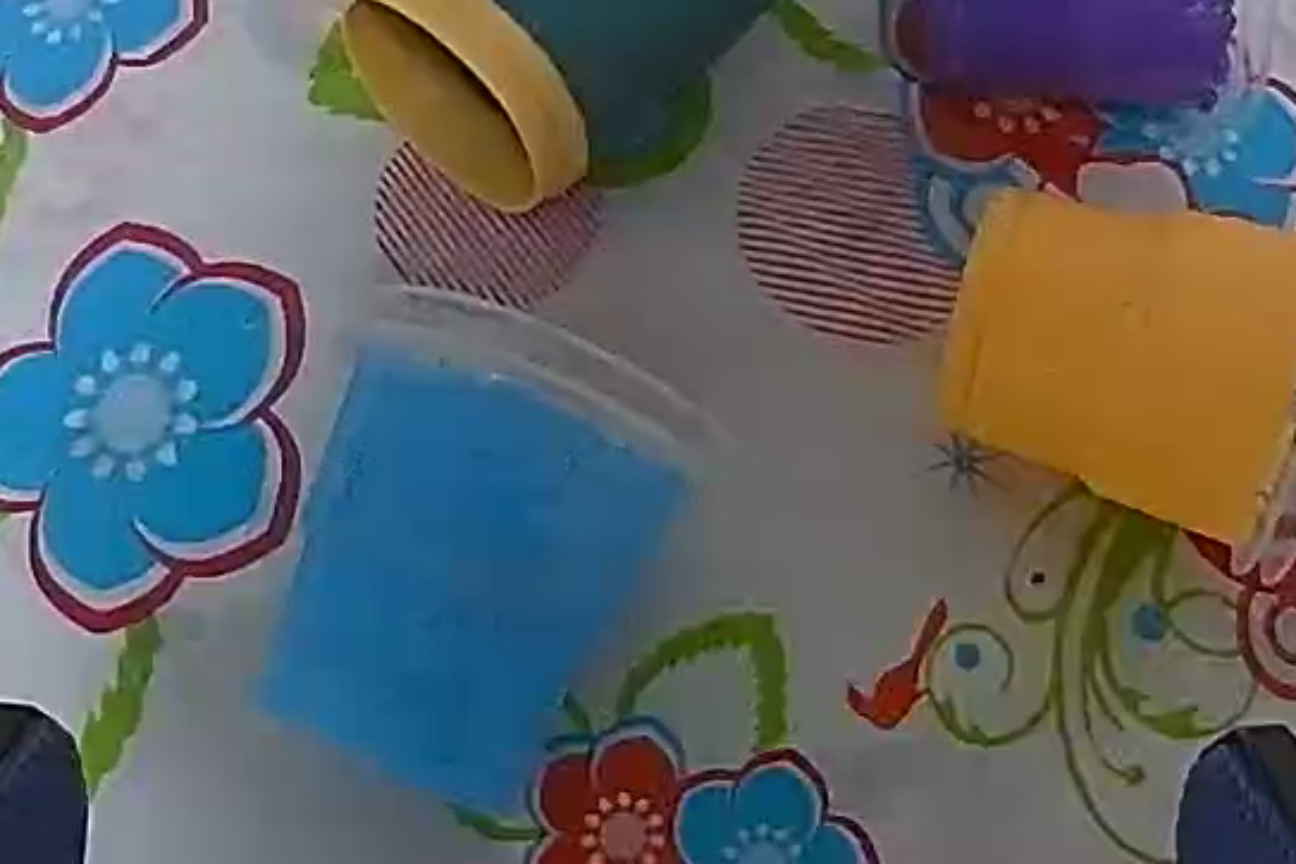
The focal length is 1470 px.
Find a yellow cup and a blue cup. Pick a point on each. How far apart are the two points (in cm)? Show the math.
Yellow cup: at (1156, 356), depth ~ 27.1 cm
Blue cup: at (492, 497), depth ~ 25.1 cm
Gap in the image plane ~ 12.8 cm
Depth gap = 27.1 - 25.1 = 2.0 cm
Distance = sqrt(gap in the image plane**2 + depth gap**2) = sqrt(12.8**2 + 2.0**2) = 13.0 cm
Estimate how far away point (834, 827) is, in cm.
28.4
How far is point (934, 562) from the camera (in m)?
0.31
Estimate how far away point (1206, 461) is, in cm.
26.9
